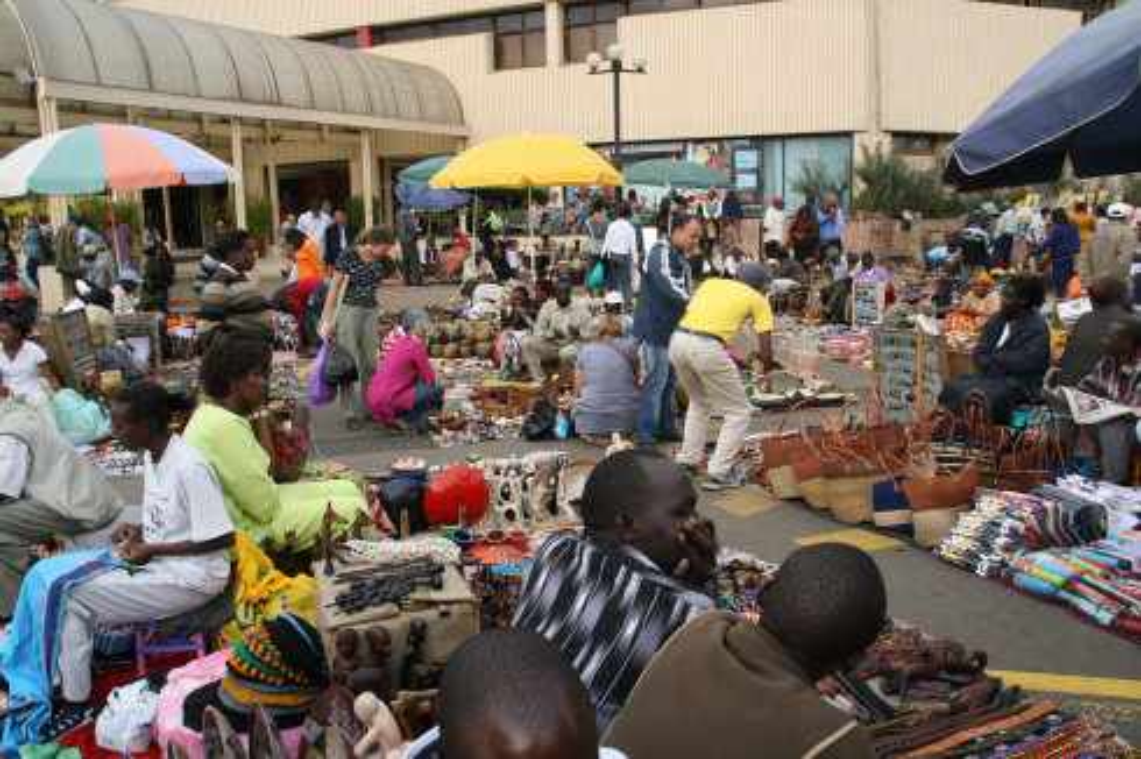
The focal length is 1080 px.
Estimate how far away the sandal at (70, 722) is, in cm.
441.0
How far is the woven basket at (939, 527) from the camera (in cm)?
629.7
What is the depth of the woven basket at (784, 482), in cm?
740.6
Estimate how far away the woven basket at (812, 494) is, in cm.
706.6
